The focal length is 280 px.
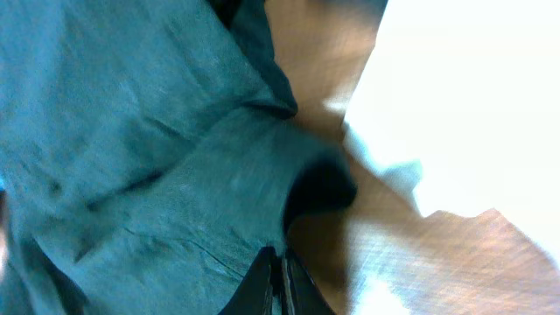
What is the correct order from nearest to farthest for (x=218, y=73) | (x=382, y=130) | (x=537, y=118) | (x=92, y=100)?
(x=537, y=118) < (x=382, y=130) < (x=218, y=73) < (x=92, y=100)

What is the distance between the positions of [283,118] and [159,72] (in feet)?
0.267

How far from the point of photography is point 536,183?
0.080 metres

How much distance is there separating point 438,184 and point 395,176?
0.56 inches

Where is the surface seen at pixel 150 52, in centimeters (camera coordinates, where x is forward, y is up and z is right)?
(16.4, 6.1, -7.4)

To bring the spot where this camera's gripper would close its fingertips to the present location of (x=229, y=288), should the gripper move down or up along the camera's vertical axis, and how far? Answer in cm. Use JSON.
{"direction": "down", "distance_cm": 3.1}

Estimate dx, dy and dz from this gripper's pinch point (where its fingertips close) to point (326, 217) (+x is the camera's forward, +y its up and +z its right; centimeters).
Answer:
(2.7, 0.9, 2.1)

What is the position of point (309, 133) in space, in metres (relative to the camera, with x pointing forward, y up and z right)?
(0.121, 0.010, 0.014)

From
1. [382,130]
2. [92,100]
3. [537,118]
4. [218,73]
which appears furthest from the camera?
[92,100]

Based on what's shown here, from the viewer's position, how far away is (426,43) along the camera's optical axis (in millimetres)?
94

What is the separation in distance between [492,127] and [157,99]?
0.156 metres

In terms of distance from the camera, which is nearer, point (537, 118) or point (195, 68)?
point (537, 118)

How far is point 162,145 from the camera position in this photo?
0.168m

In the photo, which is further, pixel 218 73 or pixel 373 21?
pixel 218 73

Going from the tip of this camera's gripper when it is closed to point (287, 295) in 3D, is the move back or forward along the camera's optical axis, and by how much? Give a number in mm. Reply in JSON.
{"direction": "back", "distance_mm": 30}

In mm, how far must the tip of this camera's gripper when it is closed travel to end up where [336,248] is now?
35

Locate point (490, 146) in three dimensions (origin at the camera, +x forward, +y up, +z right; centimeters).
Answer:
(8.6, 0.3, 6.5)

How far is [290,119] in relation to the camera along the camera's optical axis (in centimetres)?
13.0

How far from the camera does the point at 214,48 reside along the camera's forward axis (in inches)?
5.44

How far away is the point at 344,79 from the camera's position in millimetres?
113

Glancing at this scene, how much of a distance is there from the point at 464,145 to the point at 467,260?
0.123ft

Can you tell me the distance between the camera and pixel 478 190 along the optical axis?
0.089 meters

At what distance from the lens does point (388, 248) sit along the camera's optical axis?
0.106 m

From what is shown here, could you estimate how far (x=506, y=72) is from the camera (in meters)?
0.082

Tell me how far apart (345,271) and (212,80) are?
0.353ft

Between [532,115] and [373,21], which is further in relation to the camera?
[373,21]

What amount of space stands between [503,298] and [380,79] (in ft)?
0.266
